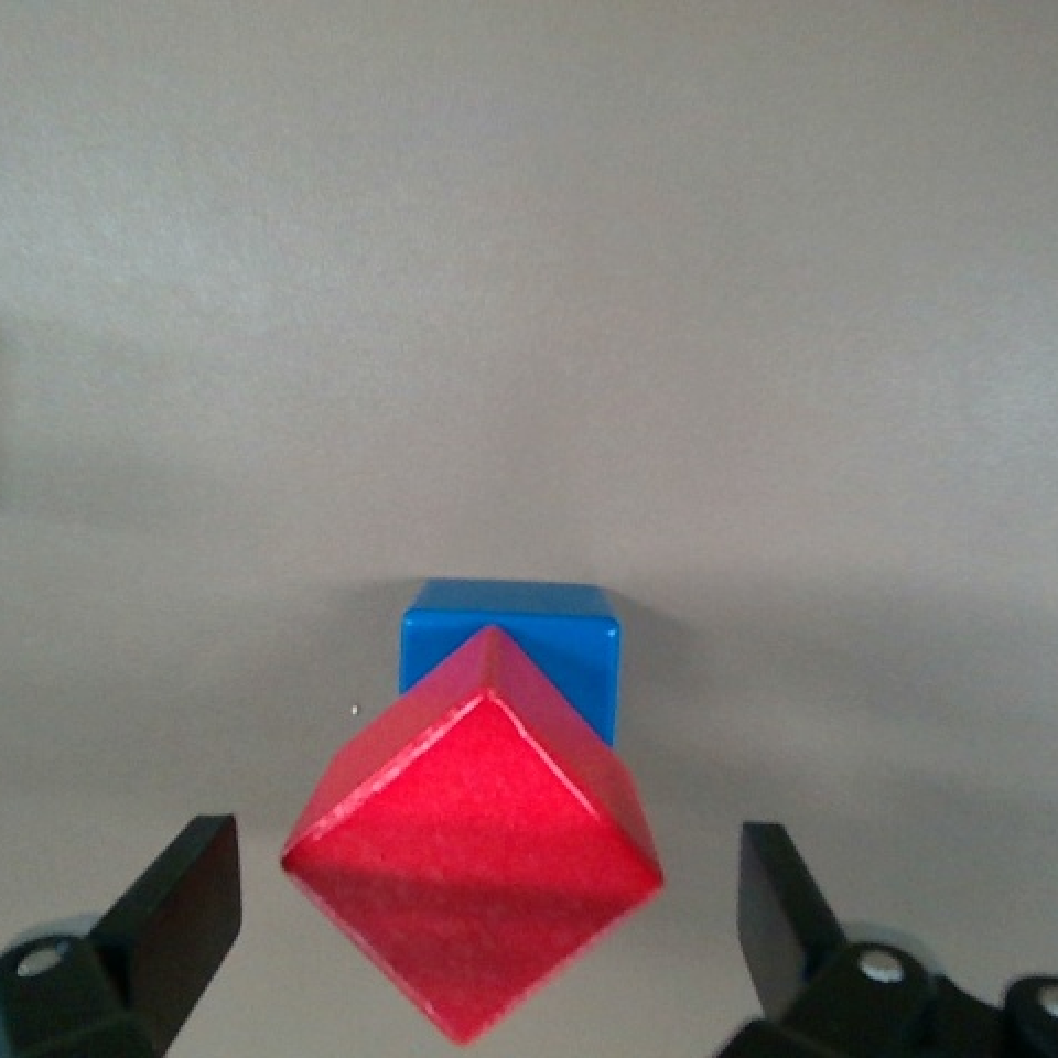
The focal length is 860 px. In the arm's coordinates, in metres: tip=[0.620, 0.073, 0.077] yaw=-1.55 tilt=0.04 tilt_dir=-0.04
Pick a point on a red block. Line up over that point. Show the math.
Red block: pixel (477, 856)
Spot straight below the gripper: (498, 843)
Offset right in the image ≈ -0.003 m
Offset up in the image ≈ 0.003 m
Image right, in the arm's axes = (cos(yaw), sin(yaw)) = (cos(-1.55), sin(-1.55)) = (0.021, -1.000)
Image up, in the arm's axes = (-sin(yaw), cos(yaw)) = (1.000, 0.021)
Move = offset right · image right + offset up · image up = -0.003 · (0.021, -1.000) + 0.003 · (1.000, 0.021) = (0.003, 0.003) m
New position = tip + move = (0.620, 0.073) + (0.003, 0.003) = (0.623, 0.076) m
Distance to move = √(0.003² + 0.003²) = 0.004 m
Lined up before moving (within 0.02 m)? 0.004 < 0.02, so yes
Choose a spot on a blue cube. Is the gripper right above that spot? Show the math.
Blue cube: pixel (510, 635)
Spot straight below the gripper: (498, 843)
Offset right in the image ≈ 0.002 m
Offset up in the image ≈ 0.034 m
Image right, in the arm's axes = (cos(yaw), sin(yaw)) = (cos(-1.55), sin(-1.55)) = (0.021, -1.000)
Image up, in the arm's axes = (-sin(yaw), cos(yaw)) = (1.000, 0.021)
Move = offset right · image right + offset up · image up = 0.002 · (0.021, -1.000) + 0.034 · (1.000, 0.021) = (0.034, -0.001) m
New position = tip + move = (0.620, 0.073) + (0.034, -0.001) = (0.654, 0.072) m
Distance to move = √(0.034² + (-0.001)²) = 0.034 m
Lined up (within 0.02 m)? 0.034 ≥ 0.02, so no
